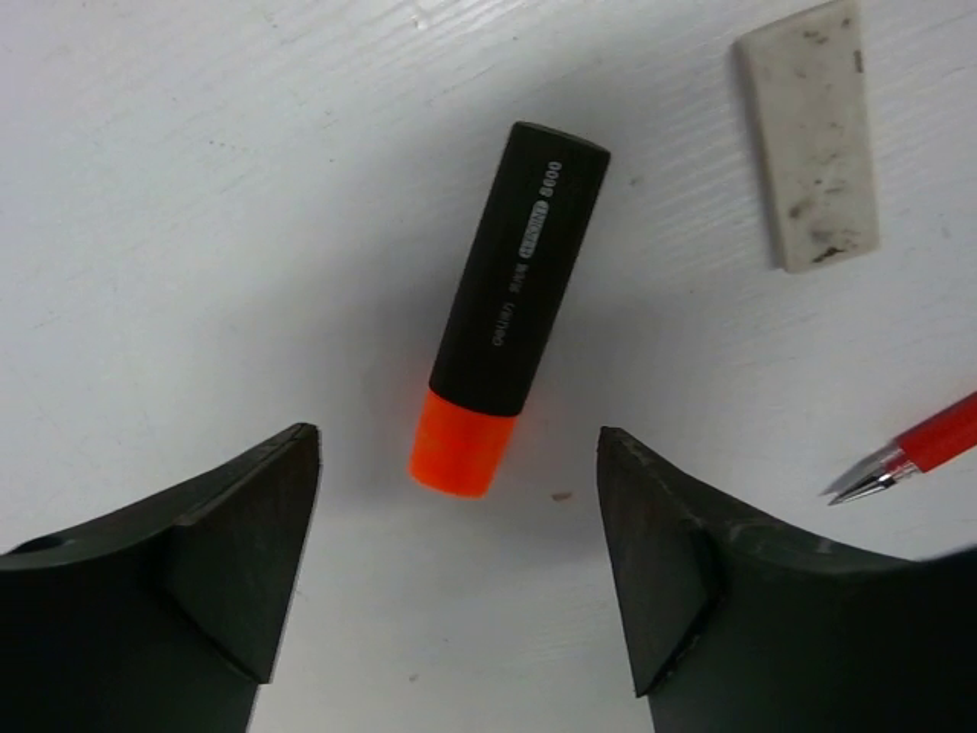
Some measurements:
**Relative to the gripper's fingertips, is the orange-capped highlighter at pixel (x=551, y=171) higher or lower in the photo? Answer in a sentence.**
The orange-capped highlighter at pixel (x=551, y=171) is higher in the photo.

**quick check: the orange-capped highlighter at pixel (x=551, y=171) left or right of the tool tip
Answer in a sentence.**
To bring the tool in line with the orange-capped highlighter, nudge it right.

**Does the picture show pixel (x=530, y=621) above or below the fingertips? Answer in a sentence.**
Pixel (x=530, y=621) appears below the fingertips in the picture.

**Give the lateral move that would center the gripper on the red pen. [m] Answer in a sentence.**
Seen from the wrist camera, the red pen is offset from the fingertips by 0.137 m right.

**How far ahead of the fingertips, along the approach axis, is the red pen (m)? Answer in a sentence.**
In the gripper's forward direction, the gap from the tips to the red pen measures 0.010 m.

